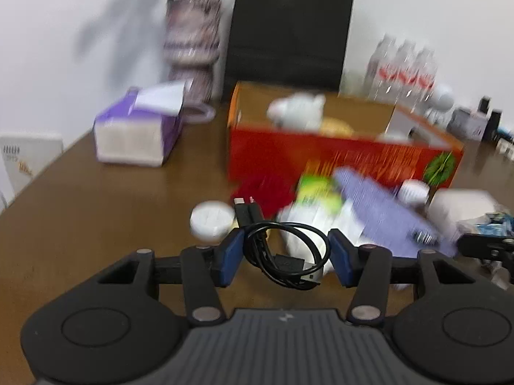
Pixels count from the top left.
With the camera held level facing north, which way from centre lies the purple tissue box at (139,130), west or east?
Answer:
West
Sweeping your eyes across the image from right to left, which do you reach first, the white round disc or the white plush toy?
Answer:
The white plush toy
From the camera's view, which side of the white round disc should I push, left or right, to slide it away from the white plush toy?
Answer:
Right
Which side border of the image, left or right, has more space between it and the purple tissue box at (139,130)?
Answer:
Right
